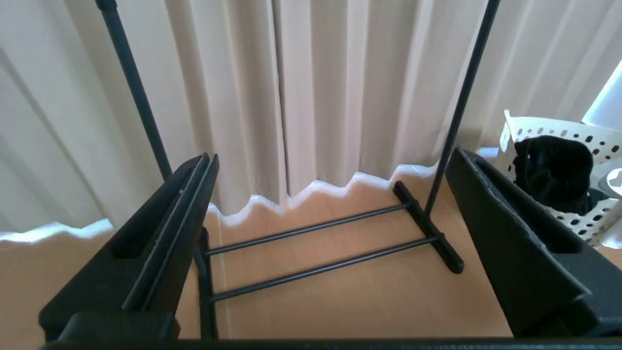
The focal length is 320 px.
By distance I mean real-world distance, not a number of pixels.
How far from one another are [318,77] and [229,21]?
11.89 inches

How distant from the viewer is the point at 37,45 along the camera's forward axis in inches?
28.75

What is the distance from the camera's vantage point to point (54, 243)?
3.634ft

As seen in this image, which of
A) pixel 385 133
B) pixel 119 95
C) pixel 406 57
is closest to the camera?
pixel 119 95

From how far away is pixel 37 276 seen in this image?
3.285 ft

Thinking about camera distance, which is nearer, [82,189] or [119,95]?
[119,95]

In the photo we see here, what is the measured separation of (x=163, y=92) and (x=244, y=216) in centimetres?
52.1

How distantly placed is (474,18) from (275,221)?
3.054 feet

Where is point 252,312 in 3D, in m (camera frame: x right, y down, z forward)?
(-0.156, 0.396, 0.903)

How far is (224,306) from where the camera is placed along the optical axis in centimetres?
91.5

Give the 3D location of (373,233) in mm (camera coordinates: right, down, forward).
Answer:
(233, 210, 1110)

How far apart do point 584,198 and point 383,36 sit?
668 millimetres

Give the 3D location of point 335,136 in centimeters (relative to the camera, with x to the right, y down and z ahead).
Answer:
(10.1, -12.9, 111.8)

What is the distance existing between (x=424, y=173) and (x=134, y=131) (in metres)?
1.092

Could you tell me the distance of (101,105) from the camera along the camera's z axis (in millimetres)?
865

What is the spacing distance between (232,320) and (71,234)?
27.94 inches

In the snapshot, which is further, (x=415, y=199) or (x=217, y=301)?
(x=415, y=199)

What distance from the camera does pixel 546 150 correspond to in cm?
86.6

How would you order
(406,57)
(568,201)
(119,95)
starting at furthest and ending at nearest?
(406,57)
(119,95)
(568,201)

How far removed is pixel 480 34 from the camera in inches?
28.01

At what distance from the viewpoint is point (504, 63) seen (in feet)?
3.647

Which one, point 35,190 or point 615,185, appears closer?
point 615,185

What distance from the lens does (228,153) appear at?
3.377 ft
